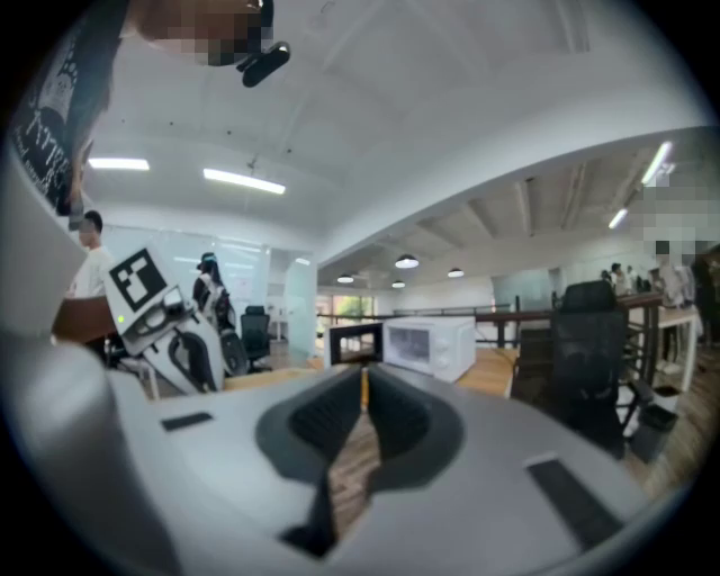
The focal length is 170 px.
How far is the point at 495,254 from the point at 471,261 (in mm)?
786

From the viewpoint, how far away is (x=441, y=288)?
557.7 centimetres

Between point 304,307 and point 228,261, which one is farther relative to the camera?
point 304,307

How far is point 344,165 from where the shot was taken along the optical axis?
8.906 ft

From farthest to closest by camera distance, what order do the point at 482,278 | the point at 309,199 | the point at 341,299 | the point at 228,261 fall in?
the point at 341,299 → the point at 482,278 → the point at 309,199 → the point at 228,261

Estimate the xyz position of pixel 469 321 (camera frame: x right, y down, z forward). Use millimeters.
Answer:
(514, 175, 734)

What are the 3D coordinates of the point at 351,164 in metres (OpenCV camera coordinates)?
(-0.221, -2.192, 2.699)

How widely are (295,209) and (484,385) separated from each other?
4.049 metres

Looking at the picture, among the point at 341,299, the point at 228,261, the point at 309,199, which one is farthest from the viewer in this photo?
the point at 341,299

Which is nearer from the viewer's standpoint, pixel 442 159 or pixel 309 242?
pixel 442 159

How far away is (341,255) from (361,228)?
2.666 ft

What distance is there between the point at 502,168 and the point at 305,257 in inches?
146.61

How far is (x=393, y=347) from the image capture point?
0.967 metres

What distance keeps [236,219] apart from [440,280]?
6004mm

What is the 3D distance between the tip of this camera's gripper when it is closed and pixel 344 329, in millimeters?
686

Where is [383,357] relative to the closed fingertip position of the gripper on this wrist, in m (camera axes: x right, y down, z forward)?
(0.116, 0.353, 0.800)

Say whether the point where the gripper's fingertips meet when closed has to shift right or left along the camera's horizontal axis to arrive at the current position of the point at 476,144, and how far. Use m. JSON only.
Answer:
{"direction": "right", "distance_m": 1.102}

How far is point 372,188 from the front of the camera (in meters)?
2.414

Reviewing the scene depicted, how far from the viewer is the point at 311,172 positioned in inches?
101.66

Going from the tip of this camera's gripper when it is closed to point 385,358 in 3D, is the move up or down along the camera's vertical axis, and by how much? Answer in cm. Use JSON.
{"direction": "down", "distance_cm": 36.0}

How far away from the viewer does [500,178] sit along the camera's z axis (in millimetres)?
1082

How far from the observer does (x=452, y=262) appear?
5.421 m

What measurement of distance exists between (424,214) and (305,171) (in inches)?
85.84

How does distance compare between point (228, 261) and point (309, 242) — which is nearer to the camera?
point (228, 261)

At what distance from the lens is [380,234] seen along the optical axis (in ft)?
7.631

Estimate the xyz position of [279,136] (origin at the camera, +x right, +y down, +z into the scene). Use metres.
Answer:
(-1.252, -2.213, 1.883)

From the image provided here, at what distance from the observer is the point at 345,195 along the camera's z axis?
3.006m
